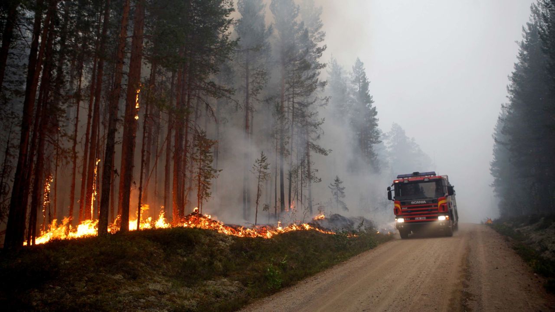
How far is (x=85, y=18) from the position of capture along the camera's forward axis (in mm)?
15453

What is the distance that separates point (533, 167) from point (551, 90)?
18.5 meters

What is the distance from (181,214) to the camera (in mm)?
17141

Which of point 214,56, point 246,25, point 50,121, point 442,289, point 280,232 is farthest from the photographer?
point 246,25

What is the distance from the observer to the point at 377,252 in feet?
47.0

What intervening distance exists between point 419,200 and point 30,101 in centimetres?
1901

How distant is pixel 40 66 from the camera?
11383 millimetres

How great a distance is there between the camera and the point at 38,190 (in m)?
12.9

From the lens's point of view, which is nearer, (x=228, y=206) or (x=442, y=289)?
(x=442, y=289)

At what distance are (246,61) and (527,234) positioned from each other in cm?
2368

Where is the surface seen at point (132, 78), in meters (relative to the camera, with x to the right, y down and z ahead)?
(-5.91, -3.17, 12.67)

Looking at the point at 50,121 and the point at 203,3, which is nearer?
the point at 50,121

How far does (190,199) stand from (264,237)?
17.2 meters

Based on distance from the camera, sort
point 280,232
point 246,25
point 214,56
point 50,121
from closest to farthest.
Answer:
point 50,121 < point 280,232 < point 214,56 < point 246,25

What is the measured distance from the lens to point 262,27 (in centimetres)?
2795

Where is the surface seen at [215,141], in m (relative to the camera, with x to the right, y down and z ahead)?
(-3.47, -0.79, 17.30)

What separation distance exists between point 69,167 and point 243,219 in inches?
662

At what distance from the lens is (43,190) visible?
1479 cm

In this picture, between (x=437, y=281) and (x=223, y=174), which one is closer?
(x=437, y=281)

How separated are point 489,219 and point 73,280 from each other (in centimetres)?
4917

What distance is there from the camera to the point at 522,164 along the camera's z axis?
31359 mm

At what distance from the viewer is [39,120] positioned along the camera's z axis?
14.3m

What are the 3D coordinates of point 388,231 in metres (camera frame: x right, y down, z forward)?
(9.53, 6.48, 26.55)
